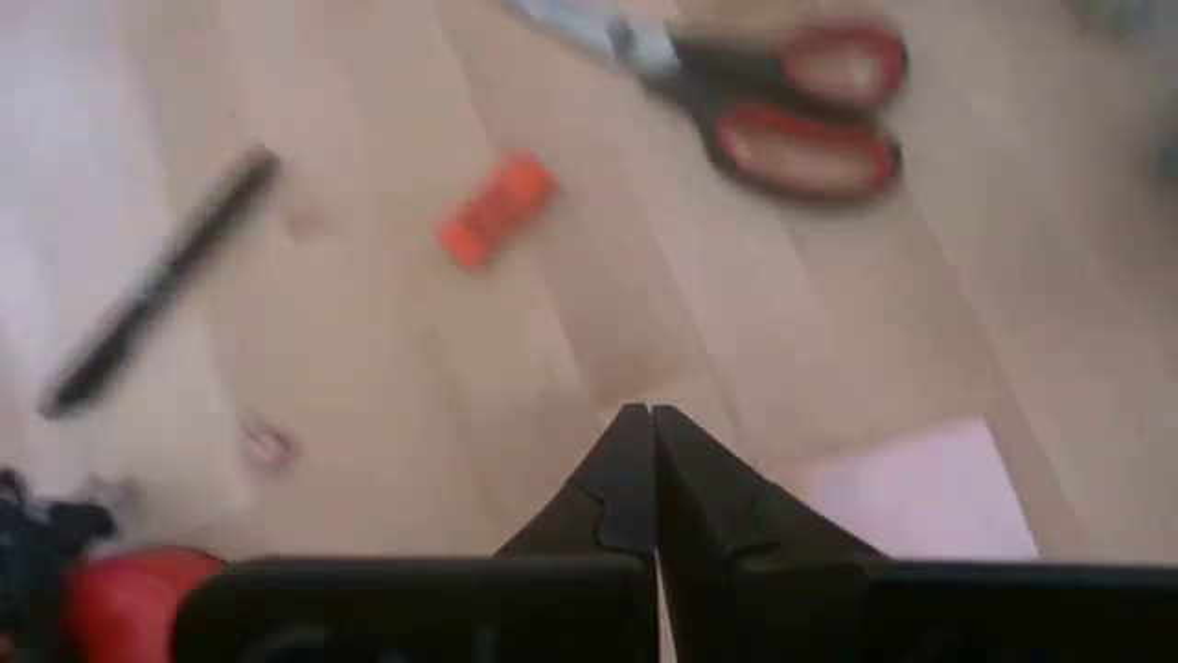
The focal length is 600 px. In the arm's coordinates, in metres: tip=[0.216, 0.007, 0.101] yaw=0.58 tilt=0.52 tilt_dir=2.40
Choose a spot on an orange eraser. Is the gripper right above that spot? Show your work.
Orange eraser: pixel (505, 203)
Going straight down, the gripper lands at: (659, 423)
Offset right in the image ≈ -0.059 m
Offset up in the image ≈ 0.084 m
Image right, in the arm's axes = (cos(yaw), sin(yaw)) = (cos(0.58), sin(0.58)) = (0.836, 0.548)
Image up, in the arm's axes = (-sin(yaw), cos(yaw)) = (-0.548, 0.836)
Move = offset right * image right + offset up * image up = -0.059 * (0.836, 0.548) + 0.084 * (-0.548, 0.836) = (-0.095, 0.038) m
Target = tip + move = (0.216, 0.007) + (-0.095, 0.038) = (0.121, 0.045) m
Distance to move = sqrt((-0.095)^2 + 0.038^2) = 0.102 m
Lined up (within 0.02 m)? 0.102 >= 0.02, so no
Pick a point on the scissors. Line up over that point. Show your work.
Scissors: pixel (796, 140)
Going straight down, the gripper lands at: (659, 423)
Offset right in the image ≈ 0.052 m
Offset up in the image ≈ 0.106 m
Image right, in the arm's axes = (cos(yaw), sin(yaw)) = (cos(0.58), sin(0.58)) = (0.836, 0.548)
Image up, in the arm's axes = (-sin(yaw), cos(yaw)) = (-0.548, 0.836)
Move = offset right * image right + offset up * image up = 0.052 * (0.836, 0.548) + 0.106 * (-0.548, 0.836) = (-0.015, 0.117) m
Target = tip + move = (0.216, 0.007) + (-0.015, 0.117) = (0.201, 0.124) m
Distance to move = sqrt((-0.015)^2 + 0.117^2) = 0.118 m
Already lined up (within 0.02 m)? 0.118 >= 0.02, so no
